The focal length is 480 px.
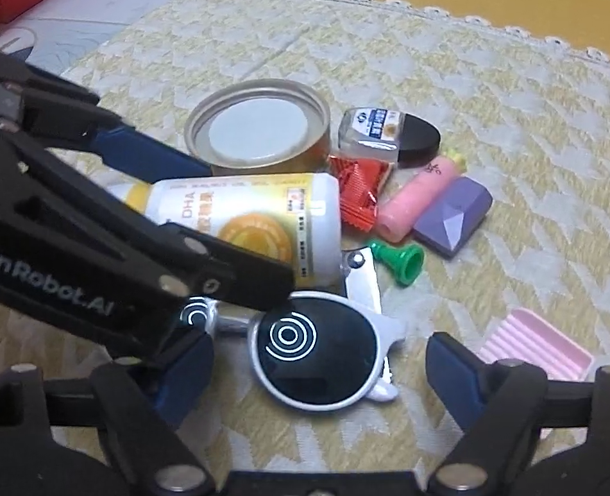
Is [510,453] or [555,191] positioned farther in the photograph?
[555,191]

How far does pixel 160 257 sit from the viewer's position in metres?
0.115

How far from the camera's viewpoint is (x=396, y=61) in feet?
1.016

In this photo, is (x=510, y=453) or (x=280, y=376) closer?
(x=510, y=453)

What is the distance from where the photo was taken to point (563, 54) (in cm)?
31.1

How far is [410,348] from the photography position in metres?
0.181

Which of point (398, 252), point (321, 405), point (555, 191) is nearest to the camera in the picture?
point (321, 405)

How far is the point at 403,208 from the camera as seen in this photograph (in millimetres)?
208

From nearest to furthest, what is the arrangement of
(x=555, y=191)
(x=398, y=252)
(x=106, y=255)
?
1. (x=106, y=255)
2. (x=398, y=252)
3. (x=555, y=191)

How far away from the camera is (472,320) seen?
0.187m

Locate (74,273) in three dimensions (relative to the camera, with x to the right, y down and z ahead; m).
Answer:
(-0.046, 0.005, 0.087)

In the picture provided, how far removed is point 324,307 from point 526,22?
33.2 cm

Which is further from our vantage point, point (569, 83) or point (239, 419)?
point (569, 83)

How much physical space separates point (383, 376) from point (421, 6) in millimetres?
328

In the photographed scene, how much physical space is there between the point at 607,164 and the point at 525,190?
2.58 inches

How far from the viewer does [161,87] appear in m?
0.312

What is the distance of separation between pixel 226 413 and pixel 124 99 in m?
0.235

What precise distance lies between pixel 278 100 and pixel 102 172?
0.111 m

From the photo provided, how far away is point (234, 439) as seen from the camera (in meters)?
0.164

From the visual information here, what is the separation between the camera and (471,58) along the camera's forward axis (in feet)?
1.011

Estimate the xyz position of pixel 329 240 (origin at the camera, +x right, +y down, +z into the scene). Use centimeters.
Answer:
(0.9, -0.3, 17.3)

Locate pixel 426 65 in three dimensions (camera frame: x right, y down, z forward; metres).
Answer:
(0.083, -0.125, 0.304)

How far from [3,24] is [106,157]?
0.486 meters
